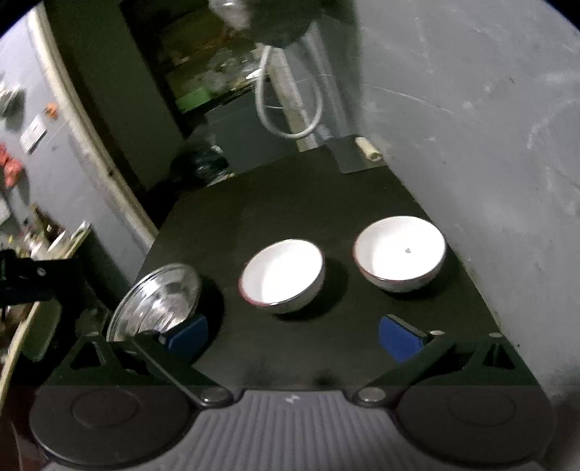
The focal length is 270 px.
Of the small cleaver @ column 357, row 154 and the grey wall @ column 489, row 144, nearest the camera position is the grey wall.
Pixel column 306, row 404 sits 52 millimetres from the camera.
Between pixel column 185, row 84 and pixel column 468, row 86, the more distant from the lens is pixel column 185, row 84.
